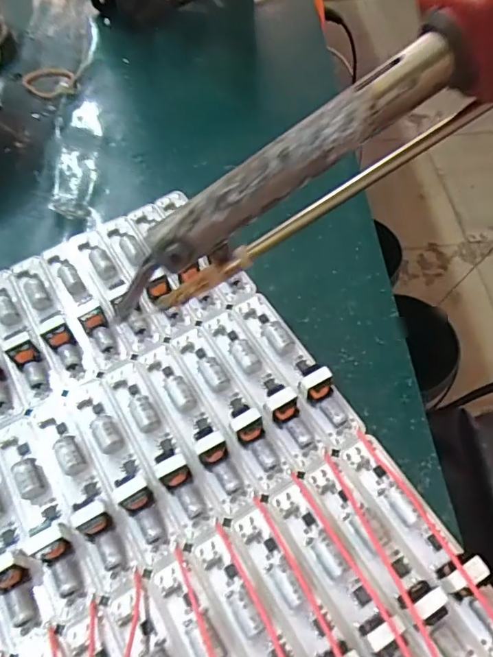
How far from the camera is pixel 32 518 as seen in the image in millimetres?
176

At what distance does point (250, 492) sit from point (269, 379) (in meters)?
0.044

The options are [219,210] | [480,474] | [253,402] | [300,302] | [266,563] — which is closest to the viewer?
[219,210]

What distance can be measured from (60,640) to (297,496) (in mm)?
86

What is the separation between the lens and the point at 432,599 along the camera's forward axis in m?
0.146

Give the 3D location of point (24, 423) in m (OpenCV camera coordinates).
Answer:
(-0.085, 0.036, 0.194)

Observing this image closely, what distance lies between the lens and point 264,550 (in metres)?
0.167

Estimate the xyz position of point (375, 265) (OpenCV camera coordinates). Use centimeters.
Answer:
(5.8, -2.8, 22.7)

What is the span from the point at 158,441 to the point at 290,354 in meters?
0.061

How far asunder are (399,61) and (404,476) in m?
0.130

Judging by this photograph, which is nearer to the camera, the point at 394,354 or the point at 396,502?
the point at 396,502

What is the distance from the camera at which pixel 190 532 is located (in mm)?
171

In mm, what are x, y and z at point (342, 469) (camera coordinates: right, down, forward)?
(34, 50, 180)

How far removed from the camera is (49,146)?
0.285 metres

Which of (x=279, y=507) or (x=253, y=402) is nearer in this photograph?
(x=279, y=507)

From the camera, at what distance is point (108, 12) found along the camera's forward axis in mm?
360

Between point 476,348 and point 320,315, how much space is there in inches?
35.40

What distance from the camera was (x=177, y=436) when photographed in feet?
0.622

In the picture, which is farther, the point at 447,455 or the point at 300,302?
the point at 447,455

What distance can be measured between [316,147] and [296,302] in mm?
103

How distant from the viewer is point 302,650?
152mm

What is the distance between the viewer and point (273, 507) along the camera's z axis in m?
0.174

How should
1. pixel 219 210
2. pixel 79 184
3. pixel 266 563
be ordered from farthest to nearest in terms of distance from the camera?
pixel 79 184, pixel 266 563, pixel 219 210
